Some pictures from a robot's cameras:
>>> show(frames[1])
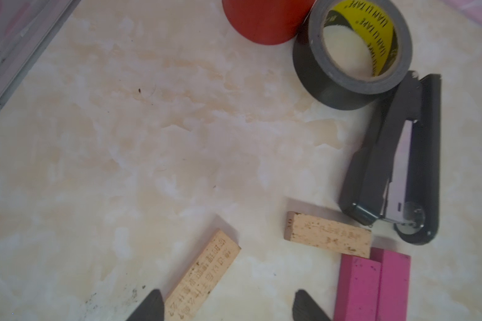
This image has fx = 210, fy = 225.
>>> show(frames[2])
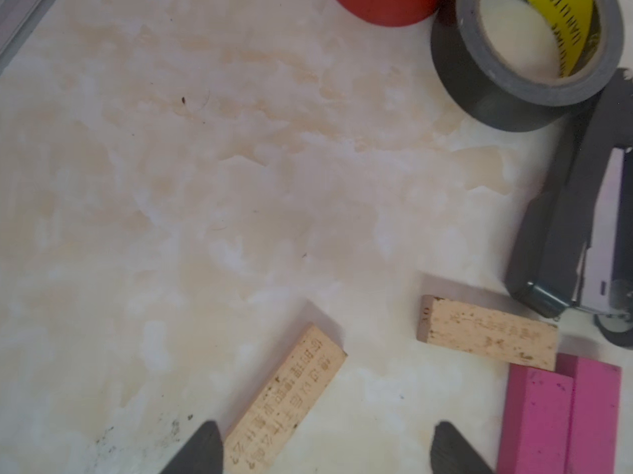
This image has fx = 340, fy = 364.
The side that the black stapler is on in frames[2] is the right.
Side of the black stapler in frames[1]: right.
